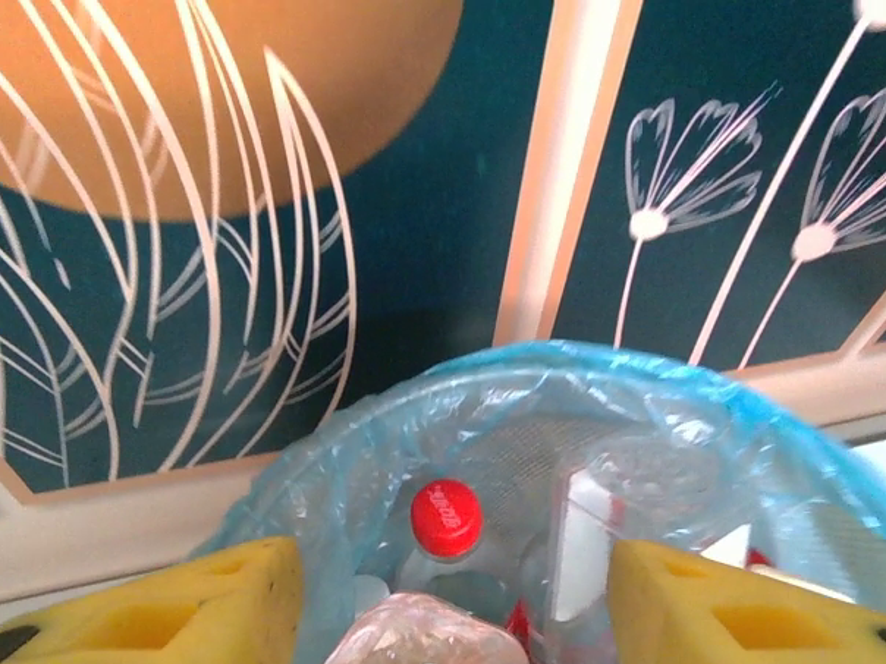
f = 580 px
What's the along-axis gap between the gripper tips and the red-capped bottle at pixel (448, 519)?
0.115 metres.
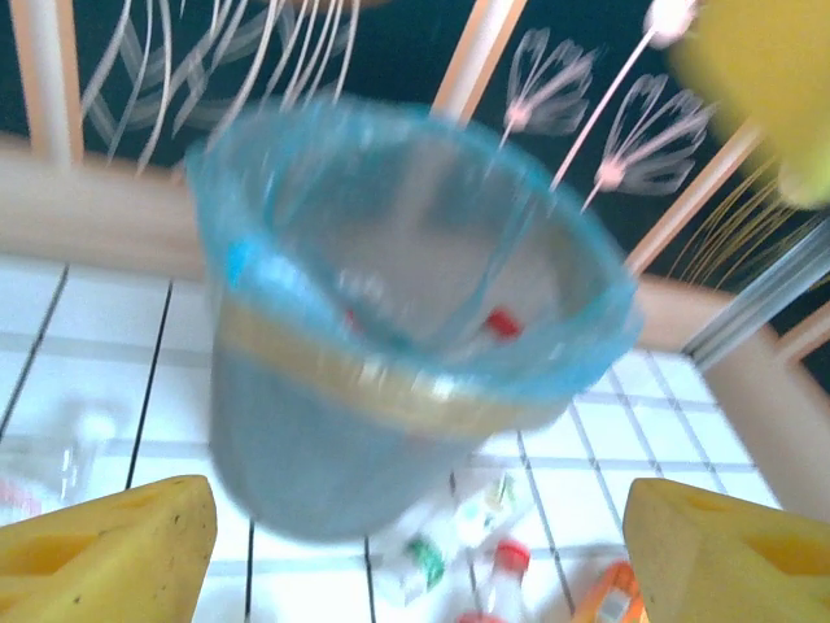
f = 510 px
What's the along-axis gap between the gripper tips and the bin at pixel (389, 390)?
0.117 metres.
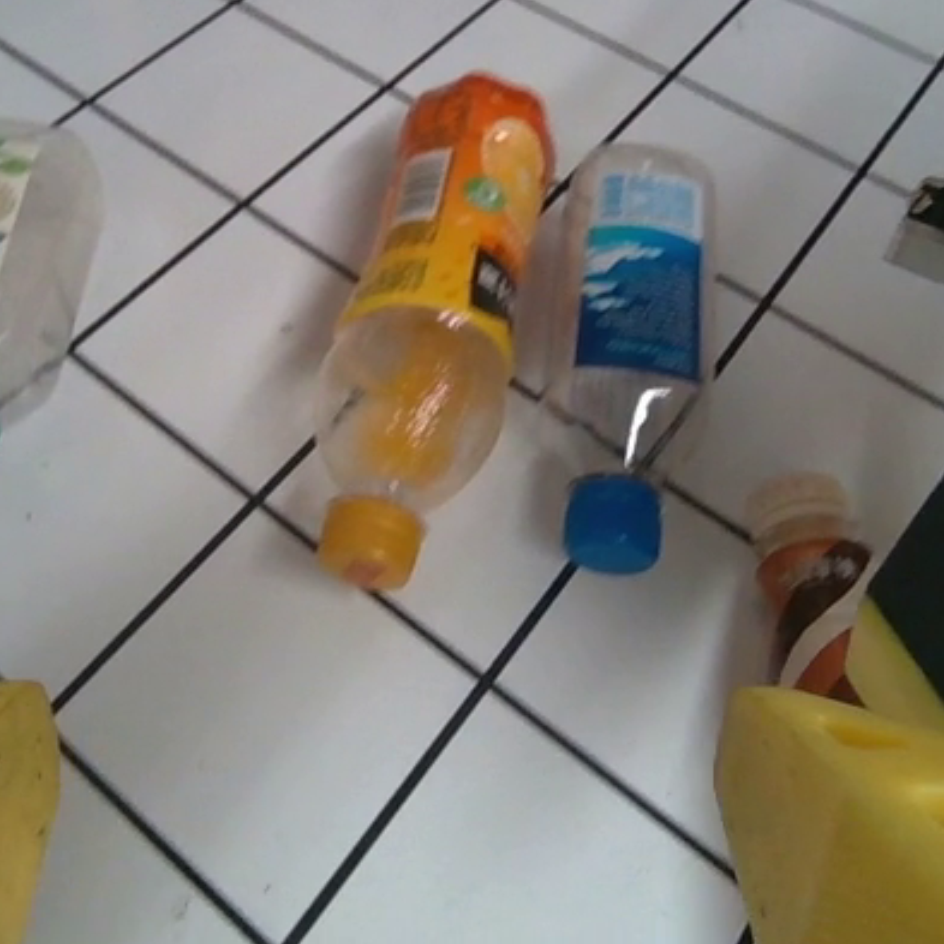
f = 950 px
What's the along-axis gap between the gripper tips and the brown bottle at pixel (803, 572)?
0.167 metres.
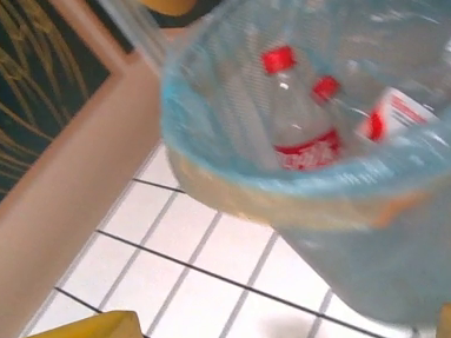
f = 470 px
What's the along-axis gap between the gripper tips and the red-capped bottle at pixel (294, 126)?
0.335 metres.
